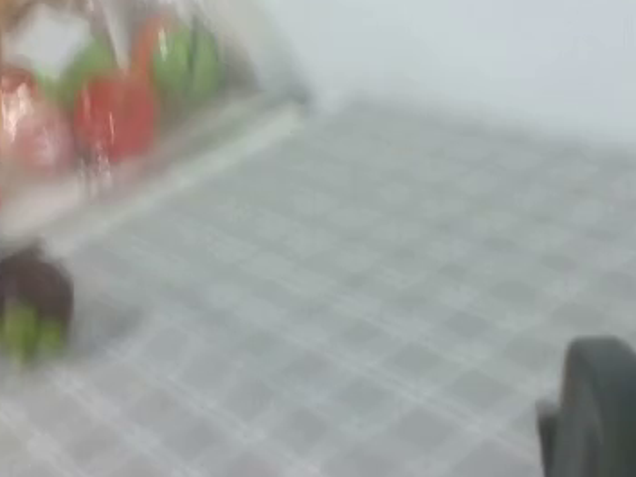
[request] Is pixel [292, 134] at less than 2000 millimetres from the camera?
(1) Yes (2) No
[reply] (1) Yes
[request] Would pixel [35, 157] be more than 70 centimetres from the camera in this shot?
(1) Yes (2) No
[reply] (1) Yes
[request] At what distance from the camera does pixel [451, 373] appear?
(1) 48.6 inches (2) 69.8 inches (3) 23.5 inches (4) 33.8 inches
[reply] (3) 23.5 inches
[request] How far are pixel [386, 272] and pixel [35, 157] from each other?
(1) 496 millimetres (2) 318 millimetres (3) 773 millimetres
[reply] (1) 496 millimetres
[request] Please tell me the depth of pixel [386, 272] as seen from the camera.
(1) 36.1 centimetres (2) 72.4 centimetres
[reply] (2) 72.4 centimetres
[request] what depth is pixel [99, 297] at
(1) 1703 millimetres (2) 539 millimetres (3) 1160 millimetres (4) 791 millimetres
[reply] (4) 791 millimetres
